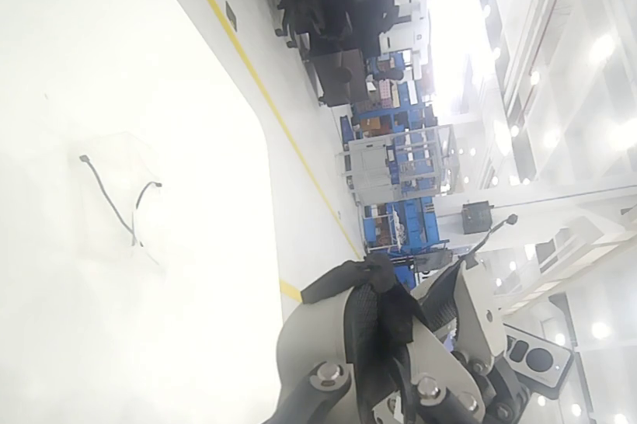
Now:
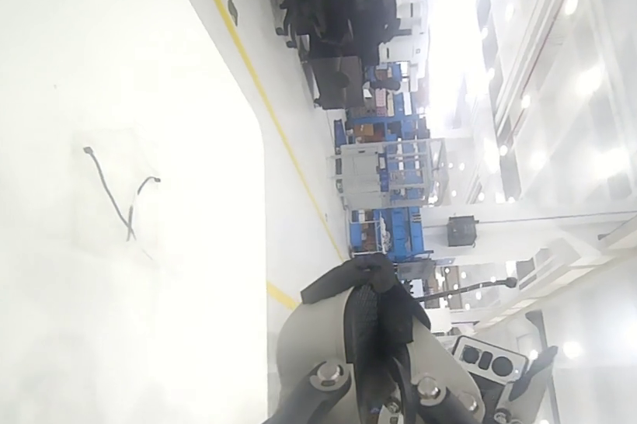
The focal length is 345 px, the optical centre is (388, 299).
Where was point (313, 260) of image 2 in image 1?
[328, 258]
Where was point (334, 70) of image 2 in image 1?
[336, 66]
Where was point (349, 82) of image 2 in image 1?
[352, 77]
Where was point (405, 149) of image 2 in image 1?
[413, 139]
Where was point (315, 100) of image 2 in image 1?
[320, 98]
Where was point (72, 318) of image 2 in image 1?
[75, 328]
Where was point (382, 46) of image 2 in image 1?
[382, 36]
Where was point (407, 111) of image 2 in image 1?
[412, 100]
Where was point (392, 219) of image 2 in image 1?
[405, 211]
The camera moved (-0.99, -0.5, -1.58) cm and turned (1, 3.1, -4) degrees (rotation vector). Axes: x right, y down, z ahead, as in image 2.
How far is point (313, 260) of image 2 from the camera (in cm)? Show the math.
In image 1: (328, 258)
Lens distortion: small
With the camera's turn undone = (328, 258) rotated by (-1, -3.1, 4) degrees = (312, 259)
Disparity in x = 312 - 313 = -1 px, too small to triangulate
Depth by eye ~ 378.1 cm
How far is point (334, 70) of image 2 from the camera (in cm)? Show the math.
In image 1: (336, 66)
Lens distortion: small
With the camera's turn undone = (336, 66) rotated by (-1, -3.1, 4) degrees = (334, 69)
Disparity in y = 69 - 70 = -1 px, too small to triangulate
Depth by eye ~ 395.0 cm
